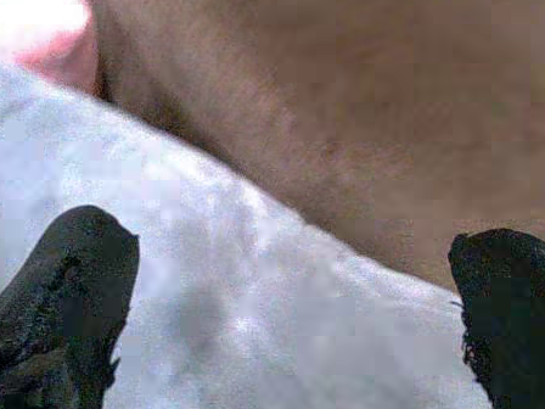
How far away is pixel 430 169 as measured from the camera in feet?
0.81

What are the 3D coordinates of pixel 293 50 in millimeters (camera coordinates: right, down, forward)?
(12, -84, 271)

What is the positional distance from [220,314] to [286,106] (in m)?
0.12

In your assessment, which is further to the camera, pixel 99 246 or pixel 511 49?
pixel 511 49

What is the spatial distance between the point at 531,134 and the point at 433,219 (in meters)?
0.08

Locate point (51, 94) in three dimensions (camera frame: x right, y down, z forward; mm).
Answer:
(-105, -52, 231)

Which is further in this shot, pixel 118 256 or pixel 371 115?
pixel 371 115

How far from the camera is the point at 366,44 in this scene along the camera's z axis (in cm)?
27.5

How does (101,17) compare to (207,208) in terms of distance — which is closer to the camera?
(207,208)

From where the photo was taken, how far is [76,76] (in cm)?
32.1

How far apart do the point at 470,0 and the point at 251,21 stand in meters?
0.14

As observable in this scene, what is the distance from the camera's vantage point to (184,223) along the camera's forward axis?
20.3 centimetres

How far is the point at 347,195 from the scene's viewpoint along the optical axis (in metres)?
0.24

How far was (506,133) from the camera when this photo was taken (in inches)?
10.25

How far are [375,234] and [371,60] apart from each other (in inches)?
3.85

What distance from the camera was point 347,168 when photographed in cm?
24.7

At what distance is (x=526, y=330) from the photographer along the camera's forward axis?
78 millimetres
